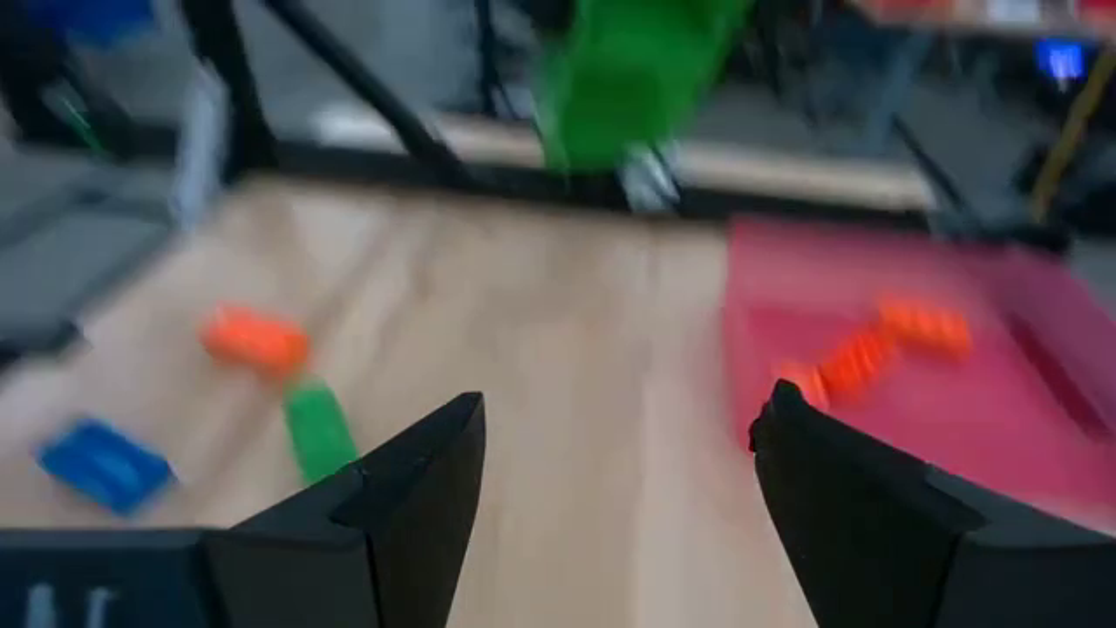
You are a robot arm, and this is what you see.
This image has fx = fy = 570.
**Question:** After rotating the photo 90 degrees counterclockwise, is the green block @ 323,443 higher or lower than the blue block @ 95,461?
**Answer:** higher

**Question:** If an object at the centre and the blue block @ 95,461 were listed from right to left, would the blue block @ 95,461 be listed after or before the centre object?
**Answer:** after

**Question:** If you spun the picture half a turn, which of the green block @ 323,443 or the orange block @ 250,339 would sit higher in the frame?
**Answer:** the green block

